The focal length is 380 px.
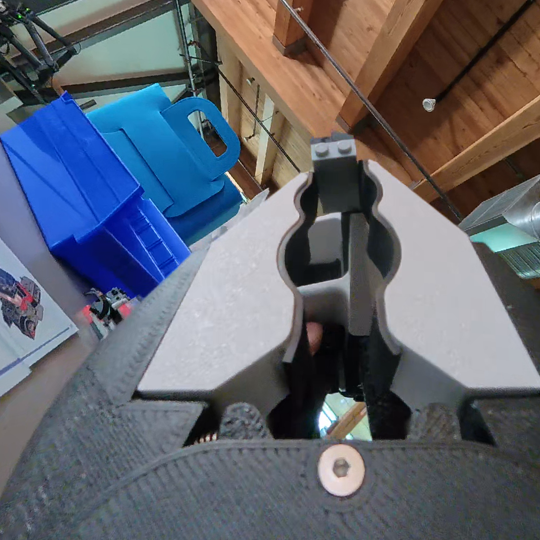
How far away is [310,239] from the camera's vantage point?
216 mm

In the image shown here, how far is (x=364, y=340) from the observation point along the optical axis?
7.23 inches

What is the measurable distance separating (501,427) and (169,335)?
60mm

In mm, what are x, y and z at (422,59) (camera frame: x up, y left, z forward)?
(1848, -1343, 2931)

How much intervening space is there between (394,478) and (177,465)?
2.9cm

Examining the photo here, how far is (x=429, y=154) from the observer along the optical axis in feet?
12.085

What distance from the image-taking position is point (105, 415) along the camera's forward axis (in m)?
0.071

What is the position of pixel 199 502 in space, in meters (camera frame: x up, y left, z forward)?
(-0.028, 0.008, 0.055)

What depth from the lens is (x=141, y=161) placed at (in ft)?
2.655

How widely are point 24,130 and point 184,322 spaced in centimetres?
59.5

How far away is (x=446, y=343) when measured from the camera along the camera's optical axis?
2.72 inches

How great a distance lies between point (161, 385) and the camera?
0.239 feet

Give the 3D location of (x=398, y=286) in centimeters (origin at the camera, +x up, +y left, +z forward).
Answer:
(-0.3, -2.8, 8.1)

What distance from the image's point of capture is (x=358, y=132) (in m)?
4.288

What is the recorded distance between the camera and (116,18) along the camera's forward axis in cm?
479.3
